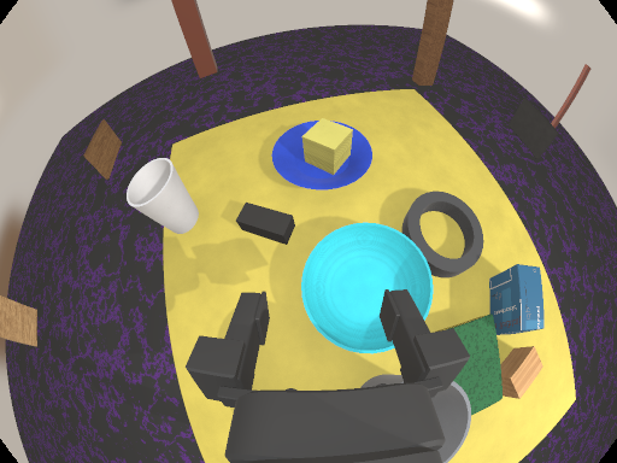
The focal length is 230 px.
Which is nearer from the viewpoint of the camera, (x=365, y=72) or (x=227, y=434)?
(x=227, y=434)

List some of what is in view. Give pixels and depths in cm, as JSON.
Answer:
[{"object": "block", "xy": [266, 222], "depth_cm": 25.5}, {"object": "cup", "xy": [168, 201], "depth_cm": 22.3}, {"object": "box", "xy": [517, 300], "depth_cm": 16.4}, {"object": "bowl", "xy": [359, 283], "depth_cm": 23.9}, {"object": "sponge", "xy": [481, 362], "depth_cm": 16.4}, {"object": "plate", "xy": [315, 175], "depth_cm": 30.7}]

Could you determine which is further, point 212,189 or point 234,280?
point 212,189

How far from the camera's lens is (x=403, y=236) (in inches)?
9.08

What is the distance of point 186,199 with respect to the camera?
10.09 inches

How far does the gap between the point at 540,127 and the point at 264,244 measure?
2.68m

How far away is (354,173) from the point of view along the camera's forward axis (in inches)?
11.49

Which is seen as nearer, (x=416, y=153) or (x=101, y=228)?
(x=416, y=153)

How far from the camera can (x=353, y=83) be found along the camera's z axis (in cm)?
192.5

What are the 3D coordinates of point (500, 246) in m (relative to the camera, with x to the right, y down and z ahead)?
(0.269, 0.021, 0.245)

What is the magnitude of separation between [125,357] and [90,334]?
433 millimetres

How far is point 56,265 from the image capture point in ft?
4.13

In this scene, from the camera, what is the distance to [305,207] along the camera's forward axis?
0.951 feet

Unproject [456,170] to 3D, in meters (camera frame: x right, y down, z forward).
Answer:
(0.234, -0.096, 0.305)

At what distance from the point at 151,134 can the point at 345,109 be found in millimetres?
2377

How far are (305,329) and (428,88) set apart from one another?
2.65 meters

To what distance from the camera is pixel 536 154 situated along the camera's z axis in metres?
1.41

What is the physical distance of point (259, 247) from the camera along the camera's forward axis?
27.0cm
